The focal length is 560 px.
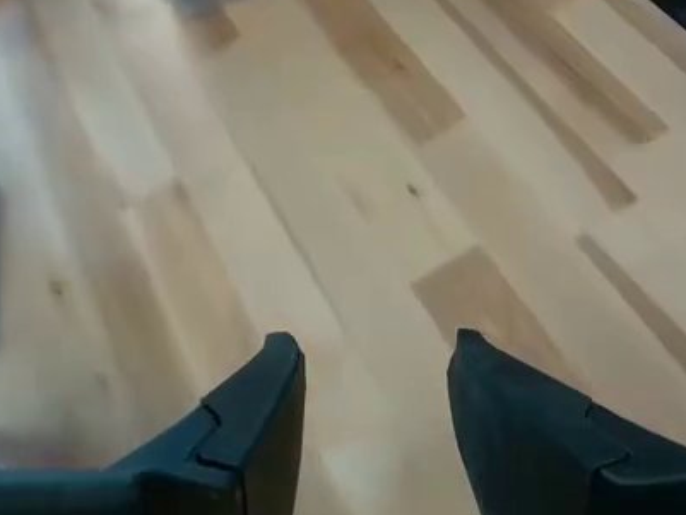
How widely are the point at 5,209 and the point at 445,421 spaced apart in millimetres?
324

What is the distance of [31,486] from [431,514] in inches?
10.52

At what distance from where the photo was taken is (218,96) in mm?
386

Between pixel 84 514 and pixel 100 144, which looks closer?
pixel 84 514

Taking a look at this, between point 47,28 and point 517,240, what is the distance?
401mm

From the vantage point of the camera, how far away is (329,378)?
0.30 meters

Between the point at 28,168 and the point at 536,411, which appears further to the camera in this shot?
the point at 28,168

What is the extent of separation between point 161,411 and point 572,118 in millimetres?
296

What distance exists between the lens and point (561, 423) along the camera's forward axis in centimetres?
6.9

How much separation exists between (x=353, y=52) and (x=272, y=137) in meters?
0.08

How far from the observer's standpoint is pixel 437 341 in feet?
0.99

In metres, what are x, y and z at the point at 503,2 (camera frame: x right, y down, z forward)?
(0.108, -0.172, 0.379)

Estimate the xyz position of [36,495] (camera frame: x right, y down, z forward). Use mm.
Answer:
(-20, 15, 34)

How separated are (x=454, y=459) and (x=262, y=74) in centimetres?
27.8

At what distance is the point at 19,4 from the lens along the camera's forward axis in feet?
1.49

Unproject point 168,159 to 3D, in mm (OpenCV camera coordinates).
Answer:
(-119, -66, 372)

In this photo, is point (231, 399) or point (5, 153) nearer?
point (231, 399)

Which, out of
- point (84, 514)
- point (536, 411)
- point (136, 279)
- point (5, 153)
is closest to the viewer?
point (84, 514)

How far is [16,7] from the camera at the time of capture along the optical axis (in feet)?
1.49

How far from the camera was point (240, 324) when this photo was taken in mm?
320

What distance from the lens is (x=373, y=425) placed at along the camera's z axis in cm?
28.9

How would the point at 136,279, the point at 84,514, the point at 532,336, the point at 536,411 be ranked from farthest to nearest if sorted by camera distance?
the point at 136,279 > the point at 532,336 > the point at 536,411 > the point at 84,514

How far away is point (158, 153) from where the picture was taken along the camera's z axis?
1.232ft
